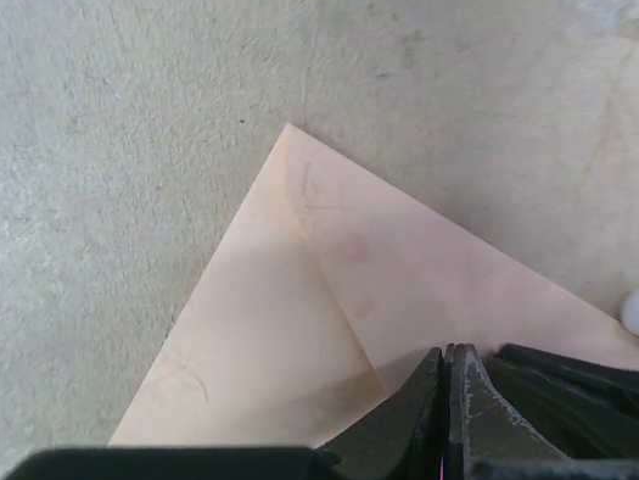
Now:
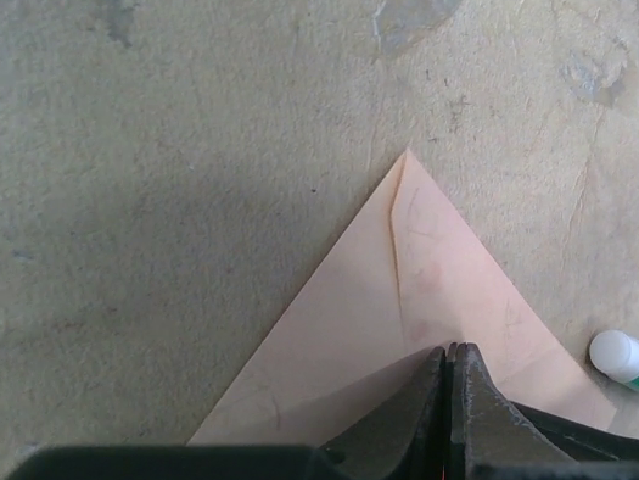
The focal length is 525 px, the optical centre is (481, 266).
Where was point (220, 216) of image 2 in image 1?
[148, 139]
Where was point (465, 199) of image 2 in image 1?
[427, 137]
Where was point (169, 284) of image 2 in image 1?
[103, 195]
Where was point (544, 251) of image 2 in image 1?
[544, 201]
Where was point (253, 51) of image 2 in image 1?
out of view
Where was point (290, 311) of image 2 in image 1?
[222, 230]
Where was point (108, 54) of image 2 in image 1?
out of view
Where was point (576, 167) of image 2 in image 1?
[590, 109]
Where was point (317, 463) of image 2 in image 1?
on the gripper
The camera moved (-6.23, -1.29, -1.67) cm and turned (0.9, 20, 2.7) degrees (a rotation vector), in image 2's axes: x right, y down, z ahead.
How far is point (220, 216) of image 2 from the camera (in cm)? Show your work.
Same point in image 1: (148, 139)
Lens distortion: small
With the camera's turn undone = (148, 139) rotated by (-0.9, -20, -2.7) degrees = (-207, 128)
Parallax in x = -207 - 220 = -427 px
Pixels from centre = -207 - 481 = -688 px
Depth = (focal length × move right - pixels from centre × move ahead) / parallax = (525 × (-6.23) - (-688) × (-1.67)) / (-427) = (-3270.75 - 1148.96) / (-427) = -4419.71 / (-427) = 10.4 cm
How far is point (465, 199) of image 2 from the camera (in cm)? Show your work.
Same point in image 1: (427, 137)
Lens distortion: small
With the camera's turn undone = (427, 137) rotated by (-0.9, -20, -2.7) degrees = (220, 140)
Parallax in x = 220 - 465 = -245 px
Pixels from centre = 220 - 481 = -261 px
Depth = (focal length × move right - pixels from centre × move ahead) / parallax = (525 × (-6.23) - (-261) × (-1.67)) / (-245) = (-3270.75 - 435.87) / (-245) = -3706.62 / (-245) = 15.1 cm
